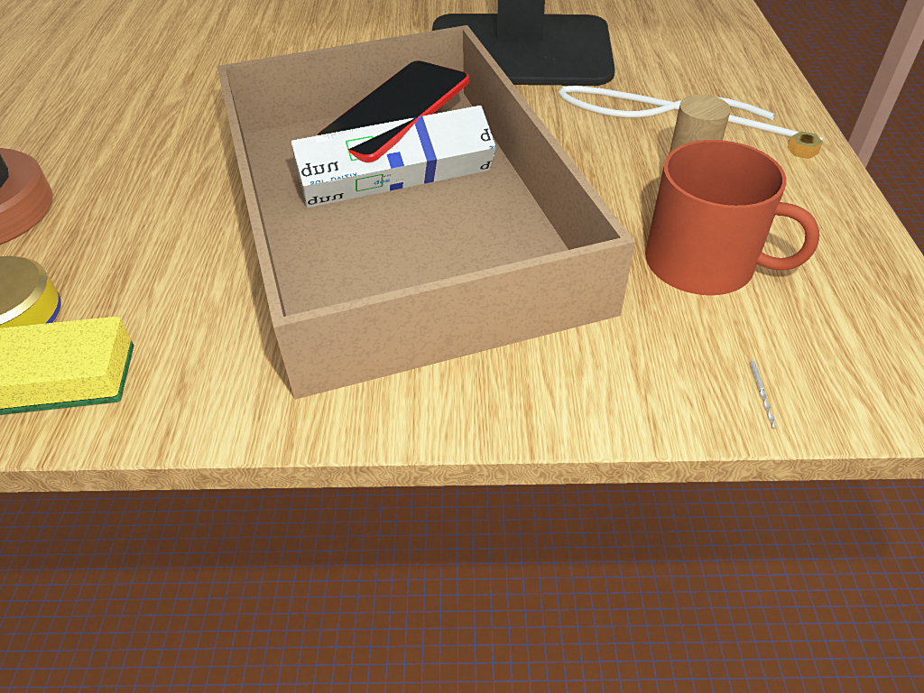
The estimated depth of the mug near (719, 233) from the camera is 55.0 cm.
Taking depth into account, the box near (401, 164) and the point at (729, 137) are 34.6 cm apart.
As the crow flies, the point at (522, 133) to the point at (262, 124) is 28.7 cm.
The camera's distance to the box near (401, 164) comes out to 66.3 cm.
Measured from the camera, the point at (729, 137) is 75.4 cm away.
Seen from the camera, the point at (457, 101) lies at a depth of 80.8 cm.
